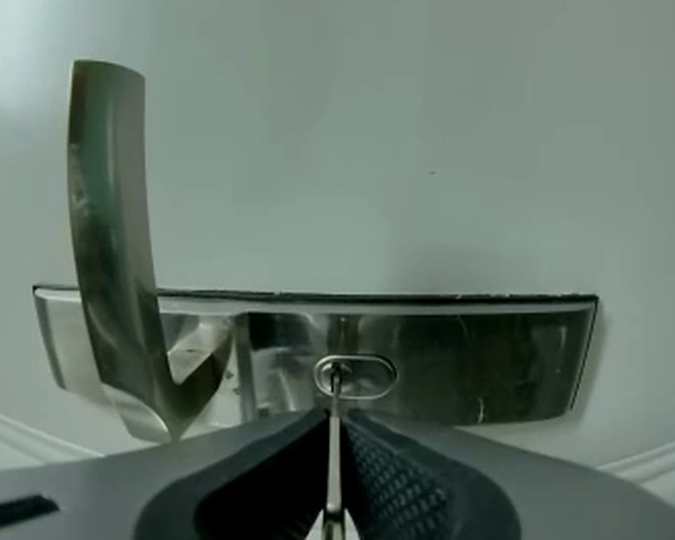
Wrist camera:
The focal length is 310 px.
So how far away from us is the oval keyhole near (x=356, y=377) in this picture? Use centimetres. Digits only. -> 14.2
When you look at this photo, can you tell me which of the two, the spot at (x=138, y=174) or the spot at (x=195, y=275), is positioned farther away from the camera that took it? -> spot at (x=195, y=275)
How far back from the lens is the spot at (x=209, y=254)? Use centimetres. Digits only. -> 14.2
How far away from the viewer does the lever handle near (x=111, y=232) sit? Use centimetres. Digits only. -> 8.0
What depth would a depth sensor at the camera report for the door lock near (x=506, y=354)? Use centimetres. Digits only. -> 13.7
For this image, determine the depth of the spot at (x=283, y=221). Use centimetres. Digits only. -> 13.8
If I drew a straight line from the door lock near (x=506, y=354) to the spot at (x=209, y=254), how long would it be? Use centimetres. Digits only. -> 15.1
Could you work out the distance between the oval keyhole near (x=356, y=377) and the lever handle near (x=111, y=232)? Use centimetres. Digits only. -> 11.6
